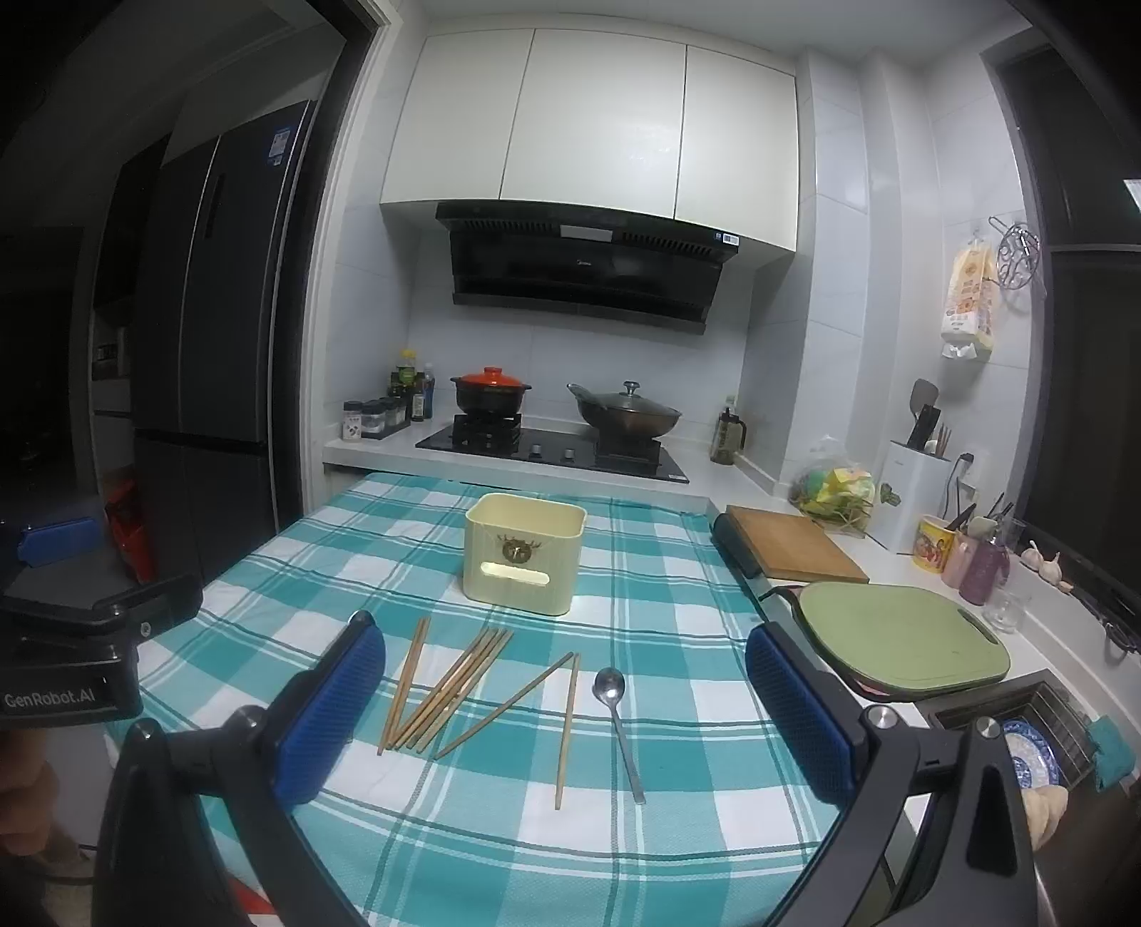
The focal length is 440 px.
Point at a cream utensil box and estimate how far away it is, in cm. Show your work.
Position in the image: (520, 545)
Opposite edges: (464, 543), (578, 563)
Size in the image = √((578 − 464)² + (563 − 543)²) = 116 px
Physical size ≈ 15.8 cm
Depth = focal length × physical size / size in the image = 440 × 15.8 / 116 = 59.9 cm
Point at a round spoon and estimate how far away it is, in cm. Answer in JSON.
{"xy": [607, 687], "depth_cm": 45.3}
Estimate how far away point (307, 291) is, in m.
0.87
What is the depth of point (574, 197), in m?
1.01
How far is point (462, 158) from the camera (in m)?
0.98
